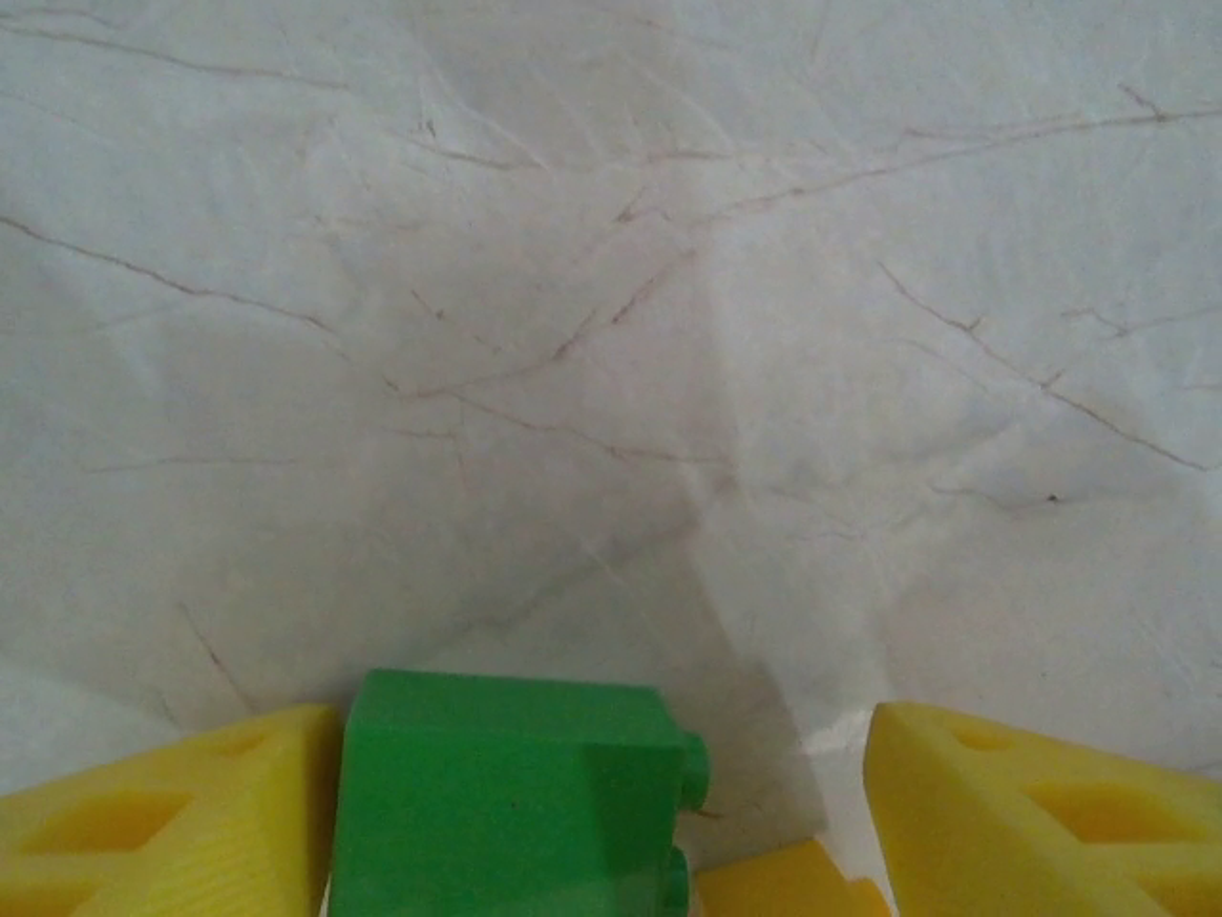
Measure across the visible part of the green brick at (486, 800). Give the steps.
Physical size: about 3.8 cm
Opposite edges: (338, 791), (679, 813)
Apparent size = sqrt((679 - 338)^2 + (813 - 791)^2) = 342 px
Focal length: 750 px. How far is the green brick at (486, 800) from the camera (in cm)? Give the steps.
Distance = focal length * physical size / apparent size = 750 * 3.8 / 342 = 8.3 cm
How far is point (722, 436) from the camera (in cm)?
9.8
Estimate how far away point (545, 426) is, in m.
0.094
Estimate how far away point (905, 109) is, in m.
0.096
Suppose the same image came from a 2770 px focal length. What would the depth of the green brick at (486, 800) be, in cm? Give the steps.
Distance = focal length * physical size / apparent size = 2770 * 3.8 / 342 = 30.8 cm
